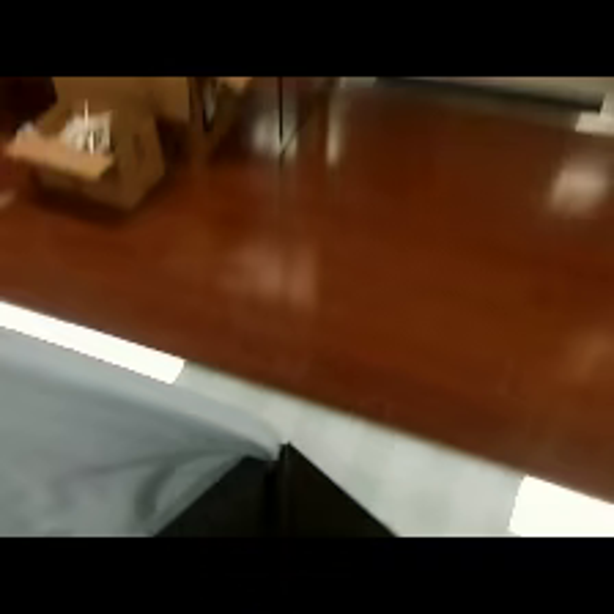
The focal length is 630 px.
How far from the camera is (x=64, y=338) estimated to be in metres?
0.819

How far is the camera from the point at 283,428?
72.0 cm
